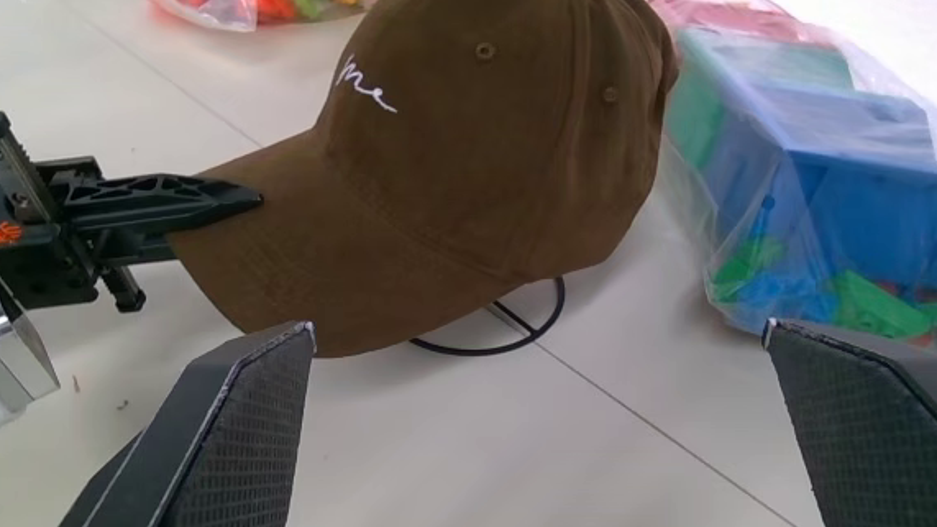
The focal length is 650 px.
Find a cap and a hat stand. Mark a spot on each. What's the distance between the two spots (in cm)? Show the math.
Cap: at (475, 161), depth: about 27.0 cm
Hat stand: at (540, 330), depth: about 38.0 cm
Difference across the image: about 8.7 cm
Depth difference = 38.0 - 27.0 = 11.0 cm
Distance = sqrt(difference across the image^2 + depth difference^2) = sqrt(8.7^2 + 11.0^2) = 14.0 cm
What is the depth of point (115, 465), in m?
0.064
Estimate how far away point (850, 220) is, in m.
0.345
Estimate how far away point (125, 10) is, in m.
0.670
